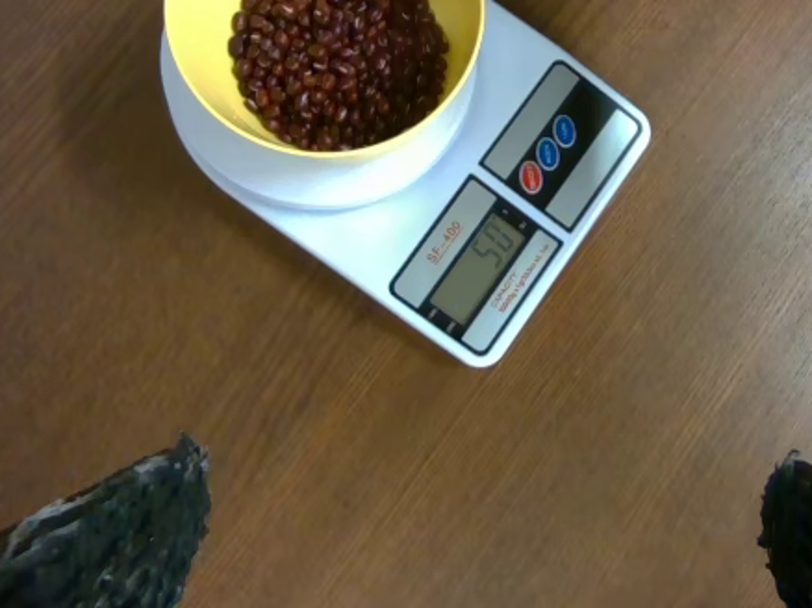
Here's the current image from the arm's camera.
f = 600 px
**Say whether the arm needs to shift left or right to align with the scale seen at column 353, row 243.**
left

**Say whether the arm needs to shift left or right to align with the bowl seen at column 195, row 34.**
left

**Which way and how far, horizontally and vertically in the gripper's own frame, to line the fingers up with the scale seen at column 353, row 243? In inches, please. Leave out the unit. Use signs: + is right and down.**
(-2.6, 1.4)

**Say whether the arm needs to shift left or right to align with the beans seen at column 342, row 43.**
left

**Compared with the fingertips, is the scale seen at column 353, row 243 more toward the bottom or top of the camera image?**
top

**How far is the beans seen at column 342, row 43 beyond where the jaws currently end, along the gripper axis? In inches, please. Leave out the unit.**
8.1

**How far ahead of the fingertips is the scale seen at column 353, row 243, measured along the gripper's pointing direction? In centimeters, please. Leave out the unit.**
18.4

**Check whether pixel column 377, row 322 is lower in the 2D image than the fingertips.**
no

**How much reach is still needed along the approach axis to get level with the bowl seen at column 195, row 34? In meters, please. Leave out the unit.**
0.185

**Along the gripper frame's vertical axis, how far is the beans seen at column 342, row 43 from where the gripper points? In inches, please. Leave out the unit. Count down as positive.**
-1.9

